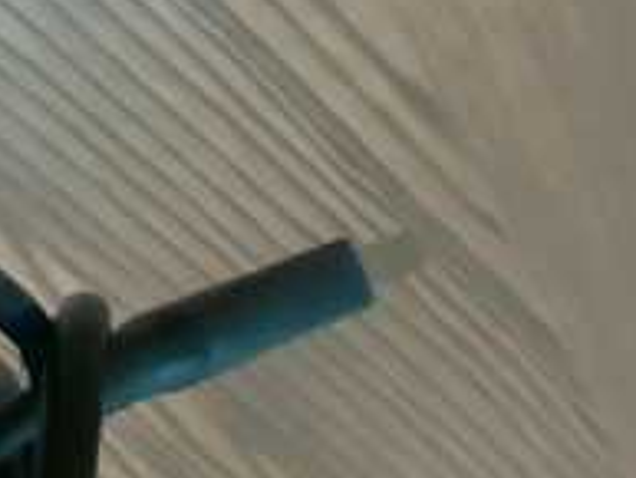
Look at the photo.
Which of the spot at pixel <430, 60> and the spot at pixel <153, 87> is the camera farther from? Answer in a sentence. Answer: The spot at pixel <430, 60> is farther.
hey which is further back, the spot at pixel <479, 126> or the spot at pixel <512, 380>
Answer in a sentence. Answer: The spot at pixel <512, 380> sits farther back.
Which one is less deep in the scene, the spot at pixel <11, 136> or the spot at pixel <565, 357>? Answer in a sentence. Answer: Pretty sure it's the spot at pixel <11, 136>.
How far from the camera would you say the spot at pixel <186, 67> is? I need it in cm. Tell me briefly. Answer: Somewhere near 28.7 cm.
